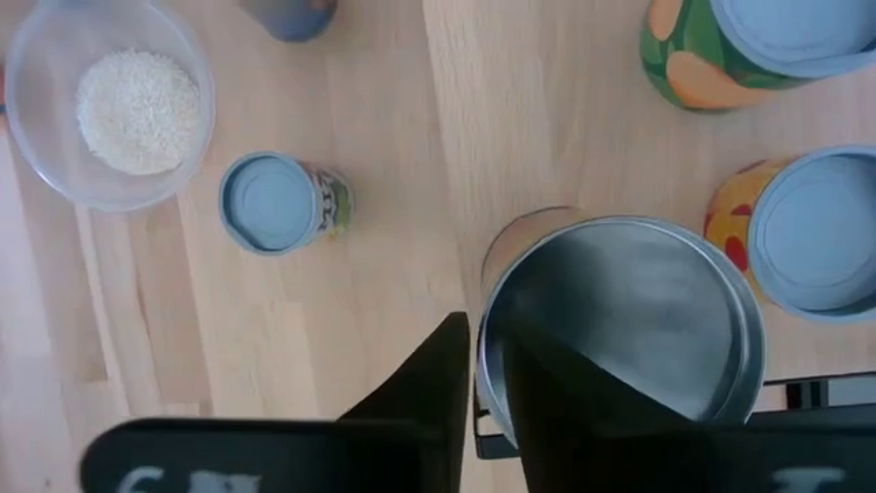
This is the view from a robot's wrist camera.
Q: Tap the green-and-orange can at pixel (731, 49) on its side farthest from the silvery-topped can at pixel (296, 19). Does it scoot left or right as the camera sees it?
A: left
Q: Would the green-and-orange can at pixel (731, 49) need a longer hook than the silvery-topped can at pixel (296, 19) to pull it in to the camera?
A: no
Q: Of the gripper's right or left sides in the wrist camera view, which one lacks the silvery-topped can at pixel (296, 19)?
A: right
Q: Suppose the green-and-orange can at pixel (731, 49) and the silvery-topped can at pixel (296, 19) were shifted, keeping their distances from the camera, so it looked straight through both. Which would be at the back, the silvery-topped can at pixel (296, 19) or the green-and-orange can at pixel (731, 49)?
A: the silvery-topped can
